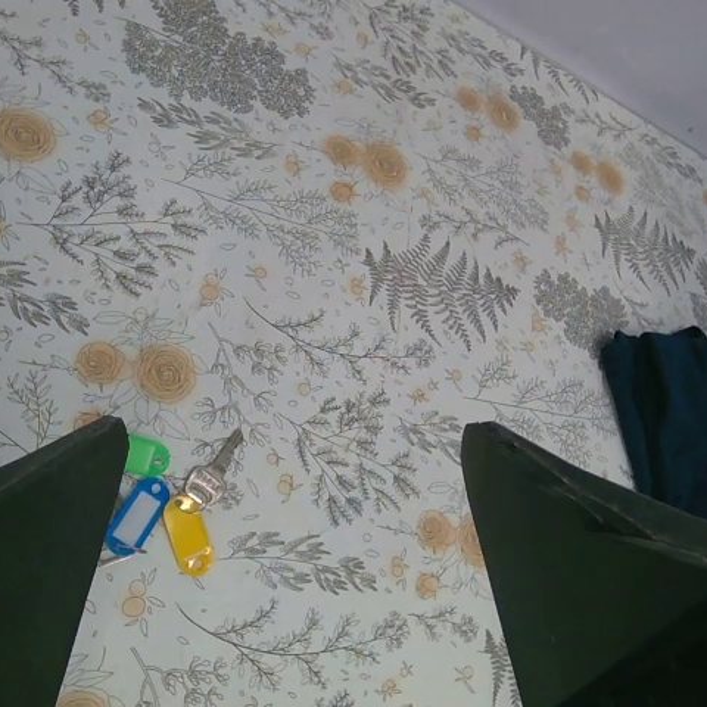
Lateral offset direction of the curved yellow tag @ (186,526) relative to the TCP: left or right? Answer: left
The blue tag @ (136,519), left or right of the fingertips, and how much? Answer: 0.095 m to the left
distance camera the blue tag @ (136,519) Answer: 0.335 m
I need the distance between the fingertips and the green-tagged key @ (149,457). Answer: 0.223 m
Given the gripper's current pointing direction, how far ahead of the fingertips is the curved yellow tag @ (186,526)? Answer: 0.063 m
